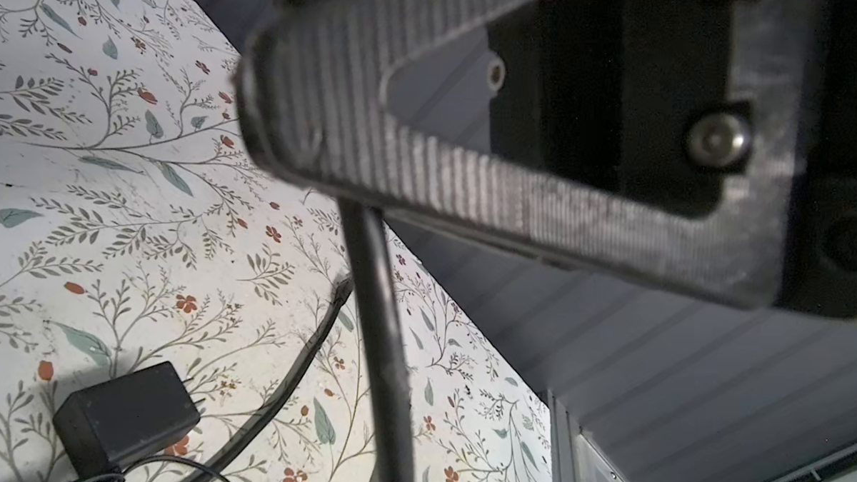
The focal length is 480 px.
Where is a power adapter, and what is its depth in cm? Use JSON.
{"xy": [123, 418], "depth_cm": 21.4}
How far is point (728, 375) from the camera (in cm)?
61.8
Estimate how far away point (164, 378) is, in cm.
24.1
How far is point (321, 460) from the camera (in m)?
0.317
